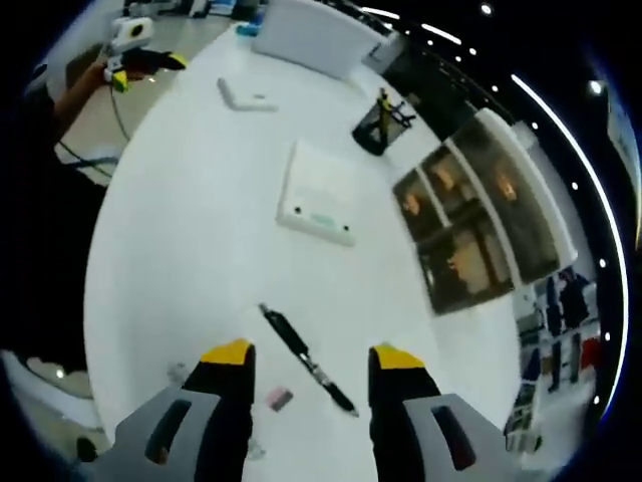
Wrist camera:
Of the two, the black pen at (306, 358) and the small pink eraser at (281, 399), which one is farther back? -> The black pen
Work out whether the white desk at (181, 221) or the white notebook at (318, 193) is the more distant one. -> The white notebook
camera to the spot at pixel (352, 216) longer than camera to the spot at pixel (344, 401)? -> Yes
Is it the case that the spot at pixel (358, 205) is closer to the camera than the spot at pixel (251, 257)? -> No
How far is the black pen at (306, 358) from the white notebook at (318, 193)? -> 0.173 m
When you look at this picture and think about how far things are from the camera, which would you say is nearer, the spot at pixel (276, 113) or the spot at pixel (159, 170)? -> The spot at pixel (159, 170)
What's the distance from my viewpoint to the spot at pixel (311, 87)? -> 0.428 m
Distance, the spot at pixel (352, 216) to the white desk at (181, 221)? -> 0.186 m
